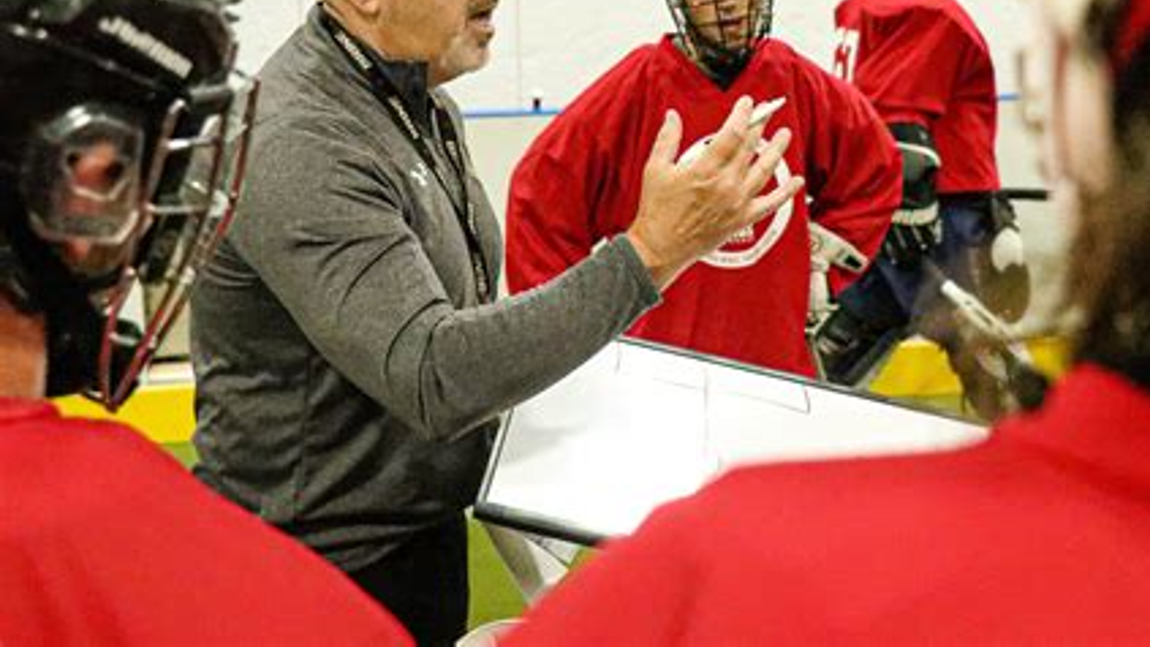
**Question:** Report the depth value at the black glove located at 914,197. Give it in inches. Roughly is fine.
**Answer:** 191

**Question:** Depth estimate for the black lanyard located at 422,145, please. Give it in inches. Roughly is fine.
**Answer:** 121

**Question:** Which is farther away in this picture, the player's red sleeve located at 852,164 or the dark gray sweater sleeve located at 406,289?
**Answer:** player's red sleeve

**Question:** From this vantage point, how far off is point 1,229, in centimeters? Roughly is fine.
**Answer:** 223

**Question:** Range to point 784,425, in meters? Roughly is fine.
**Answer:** 3.04

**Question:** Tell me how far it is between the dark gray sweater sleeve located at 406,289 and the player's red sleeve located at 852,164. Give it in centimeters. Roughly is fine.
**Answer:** 152

